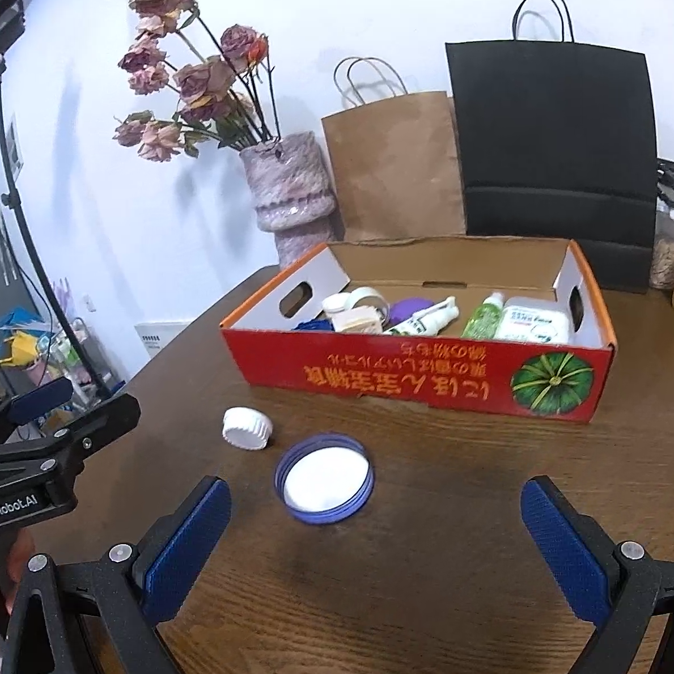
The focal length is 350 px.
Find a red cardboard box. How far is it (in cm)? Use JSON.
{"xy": [446, 371], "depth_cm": 24.1}
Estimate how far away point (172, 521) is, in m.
0.075
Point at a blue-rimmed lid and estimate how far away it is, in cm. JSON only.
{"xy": [323, 478], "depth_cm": 23.5}
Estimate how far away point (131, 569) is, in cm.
5.6
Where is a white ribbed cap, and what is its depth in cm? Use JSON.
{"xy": [248, 429], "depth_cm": 24.7}
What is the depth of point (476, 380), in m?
0.237
